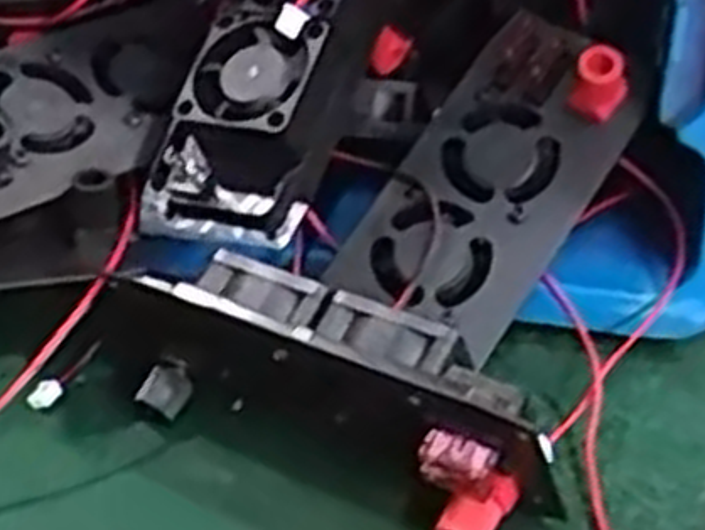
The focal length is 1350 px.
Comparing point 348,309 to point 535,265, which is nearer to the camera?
point 348,309

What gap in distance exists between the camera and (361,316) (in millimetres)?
360

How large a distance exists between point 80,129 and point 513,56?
14.0 cm

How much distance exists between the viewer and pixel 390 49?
0.466m

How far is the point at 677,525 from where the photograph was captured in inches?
14.45

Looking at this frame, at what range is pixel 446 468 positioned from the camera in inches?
13.39

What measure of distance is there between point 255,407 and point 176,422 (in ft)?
0.080

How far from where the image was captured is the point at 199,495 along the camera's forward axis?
14.91 inches

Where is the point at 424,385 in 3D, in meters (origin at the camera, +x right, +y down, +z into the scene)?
(0.018, 0.031, 0.342)

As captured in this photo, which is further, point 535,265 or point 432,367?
point 535,265

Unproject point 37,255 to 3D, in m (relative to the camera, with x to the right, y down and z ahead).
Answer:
(-0.094, -0.003, 0.404)

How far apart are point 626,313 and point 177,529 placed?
159 mm

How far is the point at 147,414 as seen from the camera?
403 millimetres

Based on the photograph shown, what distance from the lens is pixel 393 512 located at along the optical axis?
1.220 feet

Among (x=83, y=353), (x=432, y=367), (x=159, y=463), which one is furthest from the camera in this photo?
(x=83, y=353)

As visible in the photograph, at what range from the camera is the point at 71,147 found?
42.7 centimetres

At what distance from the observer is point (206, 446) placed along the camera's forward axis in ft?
1.299

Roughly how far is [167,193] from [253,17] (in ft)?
0.198

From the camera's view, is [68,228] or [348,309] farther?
[68,228]

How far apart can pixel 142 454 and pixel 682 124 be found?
186 millimetres

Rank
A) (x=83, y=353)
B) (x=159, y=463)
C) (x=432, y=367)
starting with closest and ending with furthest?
(x=432, y=367)
(x=159, y=463)
(x=83, y=353)

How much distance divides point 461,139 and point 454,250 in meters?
0.037

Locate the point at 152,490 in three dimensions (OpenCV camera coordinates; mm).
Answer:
(-56, 63, 380)
